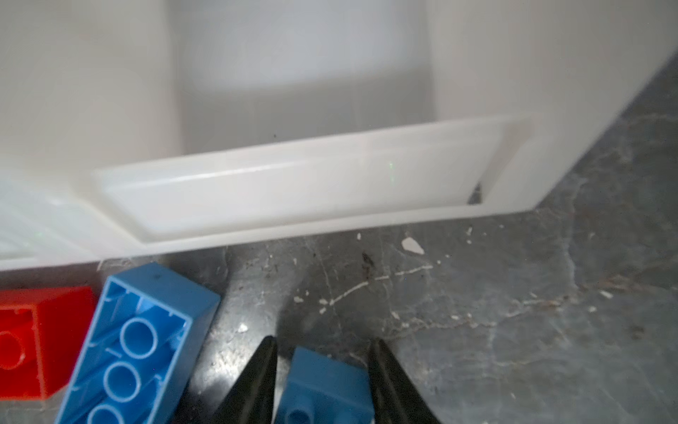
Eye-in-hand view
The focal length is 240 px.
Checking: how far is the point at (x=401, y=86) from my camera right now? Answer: It's roughly 90 mm from the lens.
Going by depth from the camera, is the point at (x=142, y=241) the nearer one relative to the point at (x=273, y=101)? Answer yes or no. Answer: yes
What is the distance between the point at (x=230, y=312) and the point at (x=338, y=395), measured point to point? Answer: About 52 mm.
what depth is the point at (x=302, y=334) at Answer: It's 99 mm away.
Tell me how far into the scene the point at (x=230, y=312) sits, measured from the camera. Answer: About 100 mm from the camera.
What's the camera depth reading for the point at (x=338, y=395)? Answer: Roughly 79 mm.
